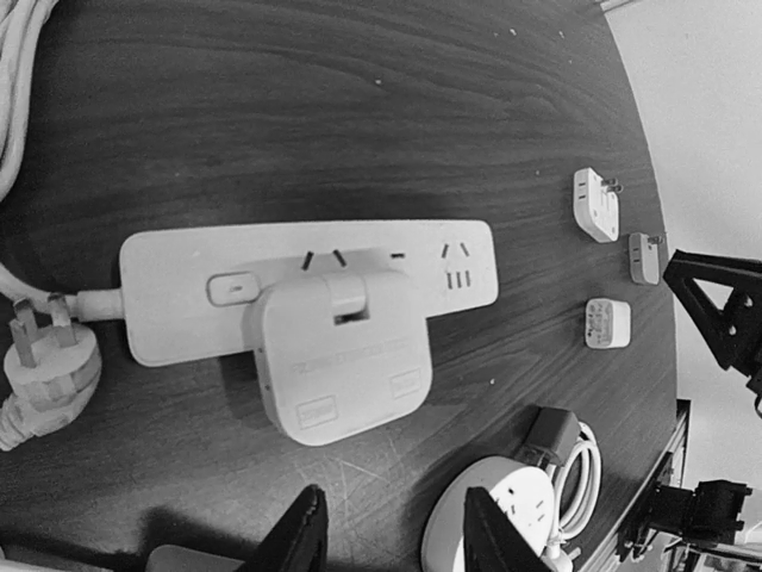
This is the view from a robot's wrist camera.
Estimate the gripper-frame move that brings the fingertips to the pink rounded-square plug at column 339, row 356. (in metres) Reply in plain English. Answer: 0.019 m to the left, 0.014 m up and 0.049 m forward in the gripper frame.
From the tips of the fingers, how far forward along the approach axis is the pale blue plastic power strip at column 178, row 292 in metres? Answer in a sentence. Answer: The pale blue plastic power strip at column 178, row 292 is 0.044 m ahead.
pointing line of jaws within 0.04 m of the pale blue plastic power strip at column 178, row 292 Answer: no
